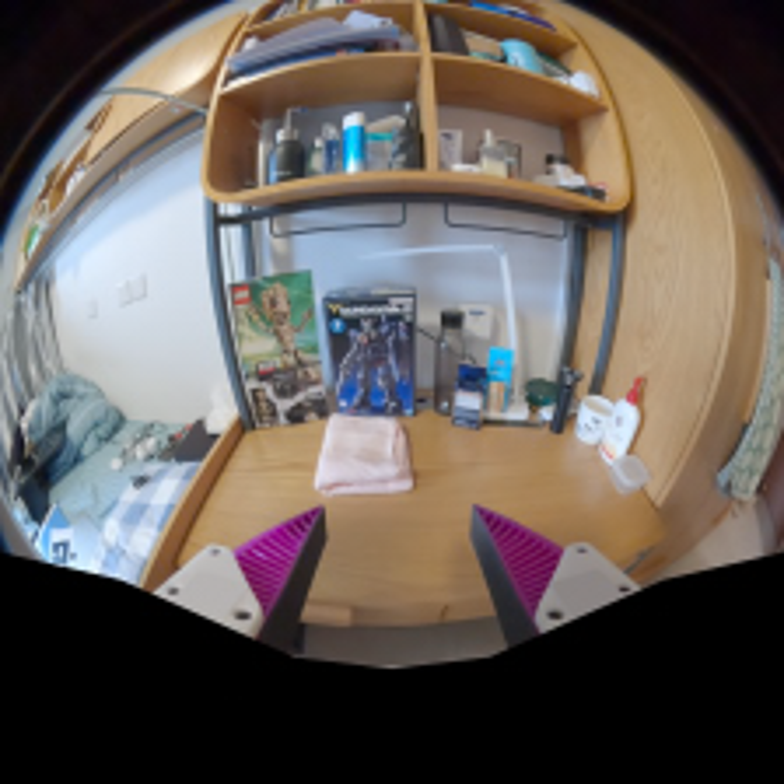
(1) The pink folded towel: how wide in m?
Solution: 0.173
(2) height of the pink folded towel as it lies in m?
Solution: 0.055
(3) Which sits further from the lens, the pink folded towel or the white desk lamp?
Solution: white desk lamp
